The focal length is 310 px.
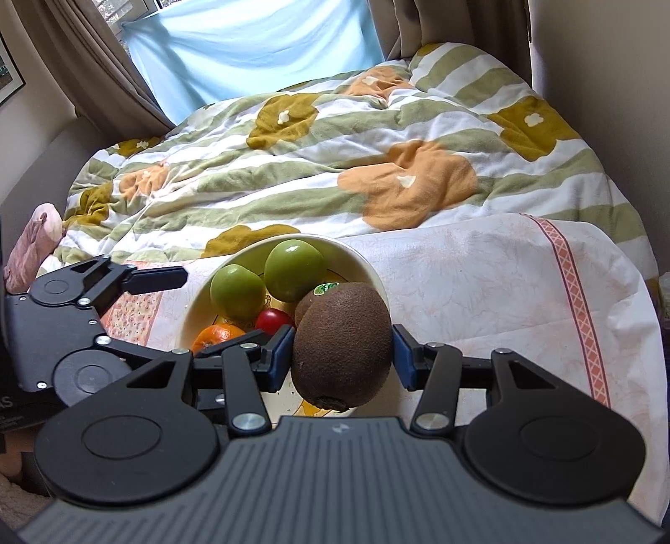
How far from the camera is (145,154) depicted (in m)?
1.131

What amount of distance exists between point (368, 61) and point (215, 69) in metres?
0.730

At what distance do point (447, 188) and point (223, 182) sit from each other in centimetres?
57.0

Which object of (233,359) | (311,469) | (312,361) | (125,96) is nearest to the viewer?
(311,469)

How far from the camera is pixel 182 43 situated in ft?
3.603

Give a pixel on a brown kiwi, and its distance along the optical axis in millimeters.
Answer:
(343, 345), 115 millimeters

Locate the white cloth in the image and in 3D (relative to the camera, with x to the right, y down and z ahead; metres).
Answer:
[481, 284], at (0.124, 0.024, 0.252)

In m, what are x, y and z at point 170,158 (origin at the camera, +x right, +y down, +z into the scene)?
(-0.629, -0.370, 1.008)

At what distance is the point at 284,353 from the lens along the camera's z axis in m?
0.114

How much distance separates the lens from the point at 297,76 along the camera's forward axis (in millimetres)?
1262

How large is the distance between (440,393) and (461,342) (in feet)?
0.587

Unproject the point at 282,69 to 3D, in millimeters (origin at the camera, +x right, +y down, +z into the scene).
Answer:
(-257, -866, 1238)

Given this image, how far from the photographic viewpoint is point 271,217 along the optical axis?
667 millimetres

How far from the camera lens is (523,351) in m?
0.206

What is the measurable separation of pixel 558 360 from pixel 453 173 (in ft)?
1.499

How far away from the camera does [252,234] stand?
65.0 cm

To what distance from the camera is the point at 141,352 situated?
125 millimetres

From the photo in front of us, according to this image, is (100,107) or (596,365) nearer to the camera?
(596,365)

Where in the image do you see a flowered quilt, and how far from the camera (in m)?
(335,168), 0.721 m

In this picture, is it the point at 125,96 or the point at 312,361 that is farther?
the point at 125,96
